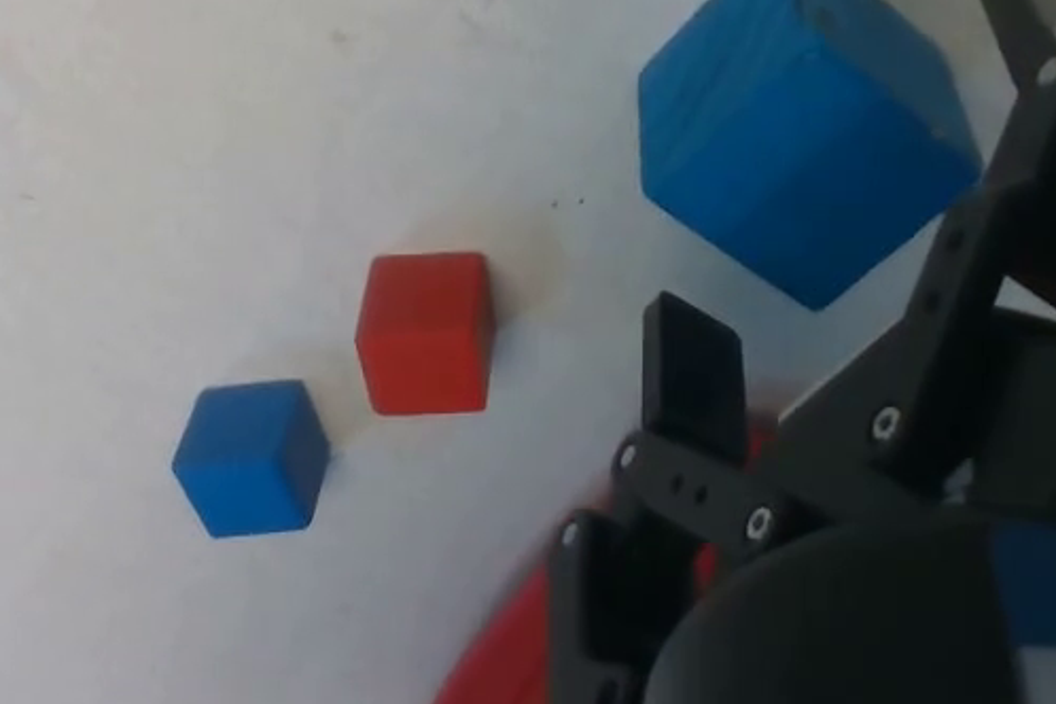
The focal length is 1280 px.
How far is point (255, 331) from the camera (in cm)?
34.3
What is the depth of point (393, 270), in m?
0.323
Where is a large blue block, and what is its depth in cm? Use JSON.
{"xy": [808, 134], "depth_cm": 24.7}
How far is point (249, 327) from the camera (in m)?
0.342
